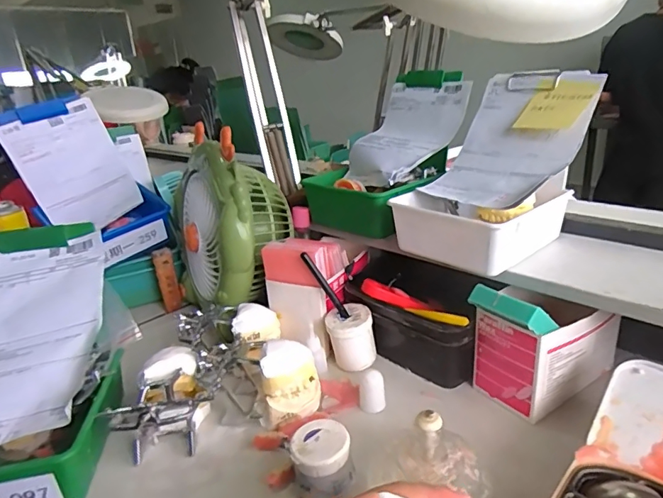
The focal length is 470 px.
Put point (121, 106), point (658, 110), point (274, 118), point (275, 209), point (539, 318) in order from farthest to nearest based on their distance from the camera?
1. point (658, 110)
2. point (121, 106)
3. point (274, 118)
4. point (275, 209)
5. point (539, 318)

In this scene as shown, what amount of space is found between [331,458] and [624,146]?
2029 millimetres

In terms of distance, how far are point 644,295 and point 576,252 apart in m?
0.113

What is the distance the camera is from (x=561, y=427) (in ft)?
1.536

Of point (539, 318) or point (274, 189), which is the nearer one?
point (539, 318)

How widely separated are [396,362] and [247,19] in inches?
21.85

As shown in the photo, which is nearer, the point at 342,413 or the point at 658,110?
the point at 342,413

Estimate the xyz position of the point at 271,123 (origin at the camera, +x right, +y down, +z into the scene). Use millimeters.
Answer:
(-95, -201, 749)

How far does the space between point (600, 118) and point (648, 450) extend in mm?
1887

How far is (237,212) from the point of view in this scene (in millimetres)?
581

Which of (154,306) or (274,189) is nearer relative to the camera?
(274,189)

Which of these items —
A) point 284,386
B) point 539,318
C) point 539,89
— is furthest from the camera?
point 539,89

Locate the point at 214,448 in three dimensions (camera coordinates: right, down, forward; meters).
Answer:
(-0.118, 0.201, 0.479)

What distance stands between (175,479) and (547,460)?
347 mm

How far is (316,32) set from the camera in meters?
1.160

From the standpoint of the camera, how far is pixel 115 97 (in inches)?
45.18

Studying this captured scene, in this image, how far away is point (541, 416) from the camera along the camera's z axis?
478 mm

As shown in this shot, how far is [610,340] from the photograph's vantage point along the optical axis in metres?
0.500

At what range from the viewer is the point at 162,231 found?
0.742 metres

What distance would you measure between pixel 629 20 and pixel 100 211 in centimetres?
182.9

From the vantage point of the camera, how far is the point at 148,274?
2.500ft

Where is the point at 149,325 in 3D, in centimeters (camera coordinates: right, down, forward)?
(-27.6, 11.6, 72.4)

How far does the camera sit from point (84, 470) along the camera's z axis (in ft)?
1.360
